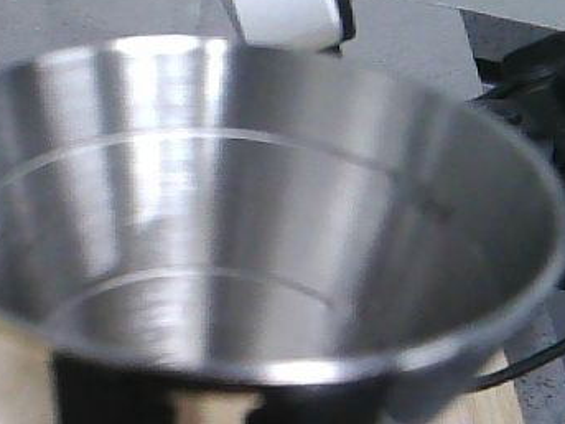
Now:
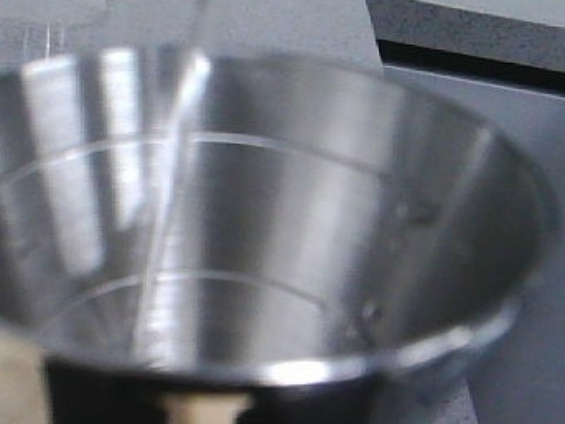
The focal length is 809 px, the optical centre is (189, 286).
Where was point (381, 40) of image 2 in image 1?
[478, 58]
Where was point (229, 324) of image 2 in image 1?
moved
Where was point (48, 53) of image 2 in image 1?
hidden
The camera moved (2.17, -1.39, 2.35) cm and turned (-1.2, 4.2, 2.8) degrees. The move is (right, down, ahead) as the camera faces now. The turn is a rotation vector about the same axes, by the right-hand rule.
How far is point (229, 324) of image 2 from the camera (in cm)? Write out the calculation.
Match in image 1: it moved, so can't triangulate
Depth by eye ~ 8.9 cm
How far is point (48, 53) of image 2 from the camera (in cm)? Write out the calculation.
Match in image 1: hidden, so can't triangulate
Depth by eye ~ 50.5 cm
